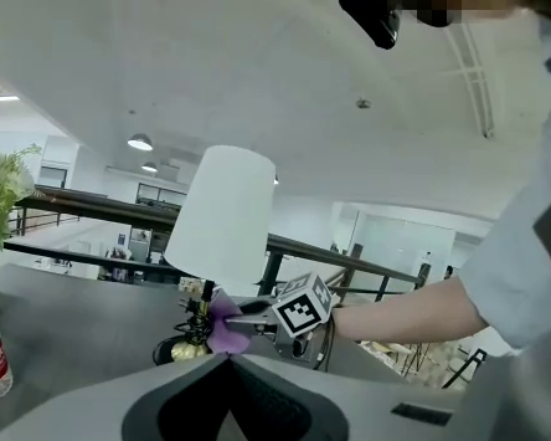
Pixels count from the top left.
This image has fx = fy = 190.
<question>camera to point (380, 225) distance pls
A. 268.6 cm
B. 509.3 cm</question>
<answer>B</answer>
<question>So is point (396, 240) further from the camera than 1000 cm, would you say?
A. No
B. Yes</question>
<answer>A</answer>
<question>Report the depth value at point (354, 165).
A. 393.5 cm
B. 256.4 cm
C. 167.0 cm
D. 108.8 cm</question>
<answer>A</answer>
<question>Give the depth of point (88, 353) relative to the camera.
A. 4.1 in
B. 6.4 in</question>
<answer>B</answer>
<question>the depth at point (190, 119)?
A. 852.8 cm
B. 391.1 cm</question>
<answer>B</answer>
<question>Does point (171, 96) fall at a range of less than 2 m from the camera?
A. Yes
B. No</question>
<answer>B</answer>
